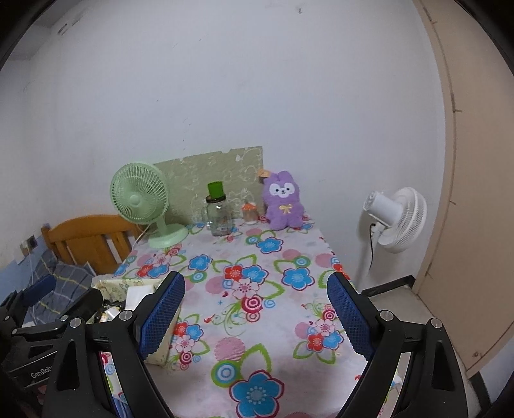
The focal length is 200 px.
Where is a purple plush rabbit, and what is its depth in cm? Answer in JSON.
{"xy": [283, 203], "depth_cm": 68.4}
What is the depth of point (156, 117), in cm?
63.5
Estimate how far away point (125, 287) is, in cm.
35.6
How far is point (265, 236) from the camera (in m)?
0.669
